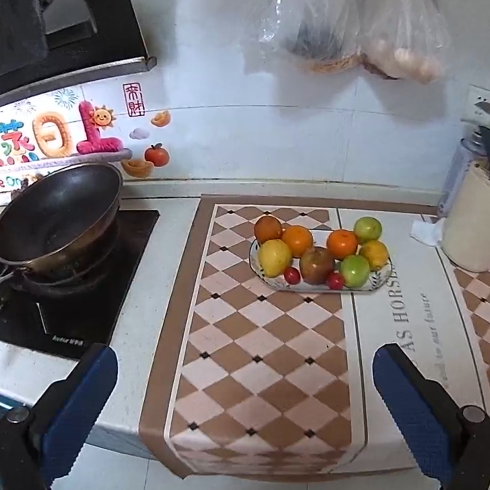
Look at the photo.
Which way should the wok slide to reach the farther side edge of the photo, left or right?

Right.

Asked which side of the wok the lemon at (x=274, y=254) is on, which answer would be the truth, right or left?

Right.

